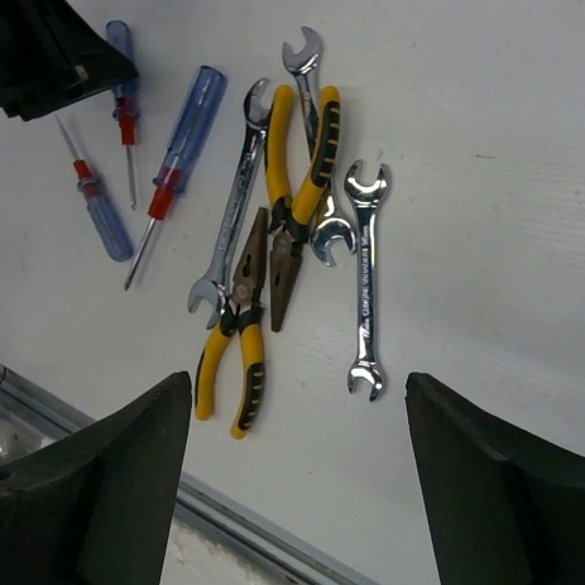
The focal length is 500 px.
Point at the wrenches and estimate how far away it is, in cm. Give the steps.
Pixel: (363, 284)
Opposite edges: (366, 185), (366, 380)
Apparent size = 380 - 185 = 195 px
Real size ≈ 12.3 cm
Depth = focal length * real size / apparent size = 500 * 12.3 / 195 = 31.5 cm
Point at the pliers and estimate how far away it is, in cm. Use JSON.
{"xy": [221, 348], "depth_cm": 36.9}
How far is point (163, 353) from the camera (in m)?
0.41
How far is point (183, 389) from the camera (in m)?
0.14
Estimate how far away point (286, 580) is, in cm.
35.6
